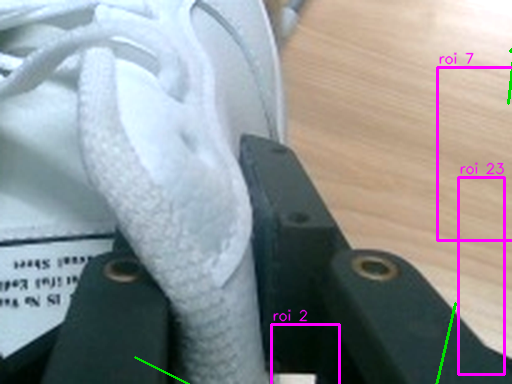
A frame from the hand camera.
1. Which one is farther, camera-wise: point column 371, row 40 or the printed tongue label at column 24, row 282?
point column 371, row 40
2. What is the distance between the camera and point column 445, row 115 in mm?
278 mm
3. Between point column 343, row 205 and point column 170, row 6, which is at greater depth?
point column 343, row 205
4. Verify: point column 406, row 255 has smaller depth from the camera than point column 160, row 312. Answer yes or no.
no
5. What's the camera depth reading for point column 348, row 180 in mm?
260 mm
